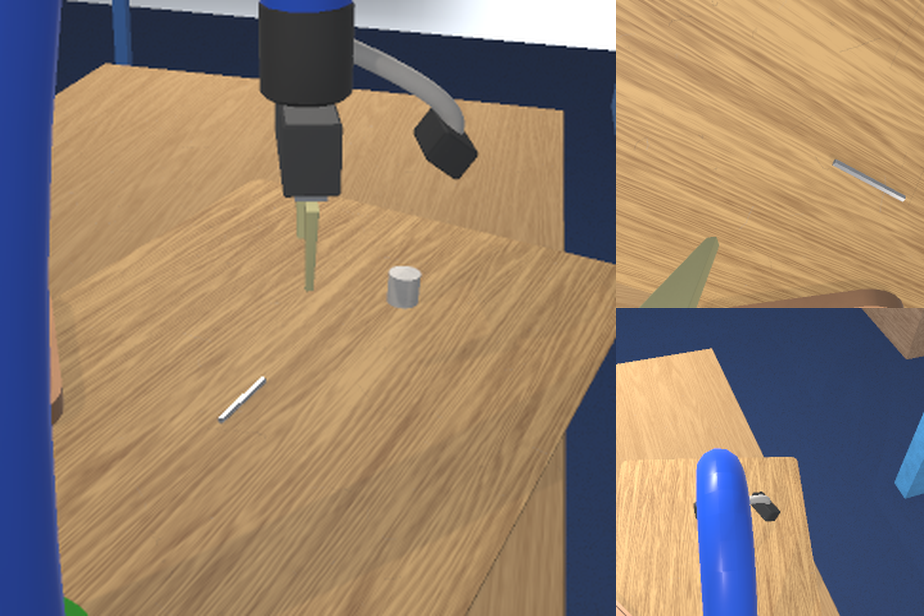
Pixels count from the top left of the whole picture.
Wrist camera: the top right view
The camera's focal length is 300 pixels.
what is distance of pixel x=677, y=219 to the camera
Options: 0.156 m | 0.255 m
0.255 m
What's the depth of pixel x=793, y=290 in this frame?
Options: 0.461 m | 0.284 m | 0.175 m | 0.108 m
0.284 m
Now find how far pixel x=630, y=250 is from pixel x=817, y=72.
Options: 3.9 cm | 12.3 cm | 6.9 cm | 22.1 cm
22.1 cm
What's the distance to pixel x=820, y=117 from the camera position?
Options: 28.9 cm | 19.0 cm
19.0 cm
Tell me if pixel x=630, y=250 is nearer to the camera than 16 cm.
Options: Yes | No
No
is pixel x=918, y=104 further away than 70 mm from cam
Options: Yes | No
Yes
